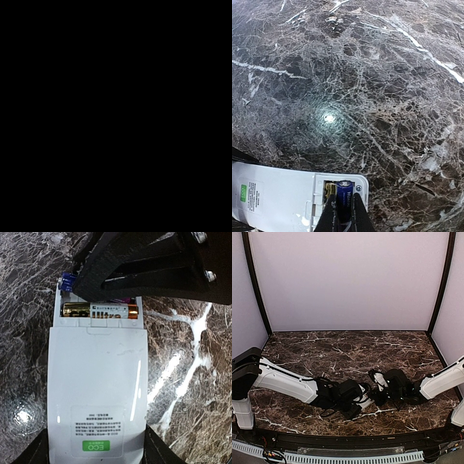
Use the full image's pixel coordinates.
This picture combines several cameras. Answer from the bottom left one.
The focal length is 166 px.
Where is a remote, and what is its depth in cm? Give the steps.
Position in the image: (96, 377)
Opposite edges: (47, 375), (147, 375)
Apparent span = 147 - 47 = 100 px
Actual span: about 5.3 cm
Depth = focal length * actual span / apparent span = 166 * 5.3 / 100 = 8.8 cm
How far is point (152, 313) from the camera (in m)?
0.107
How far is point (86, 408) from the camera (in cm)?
8.2
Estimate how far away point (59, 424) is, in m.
0.081
